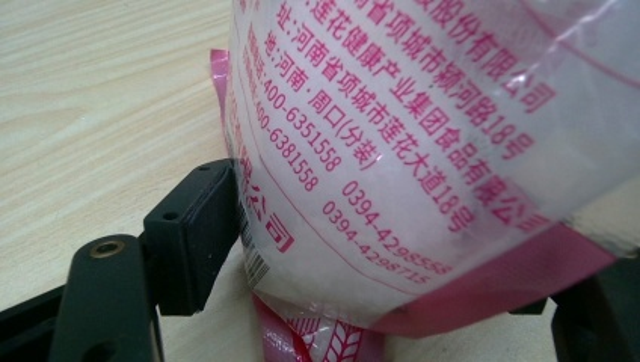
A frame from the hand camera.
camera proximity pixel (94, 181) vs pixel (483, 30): pixel (483, 30)
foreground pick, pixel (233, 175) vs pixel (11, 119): pixel (233, 175)
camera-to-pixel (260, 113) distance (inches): 2.6
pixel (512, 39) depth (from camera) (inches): 1.5
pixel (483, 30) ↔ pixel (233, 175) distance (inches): 2.7
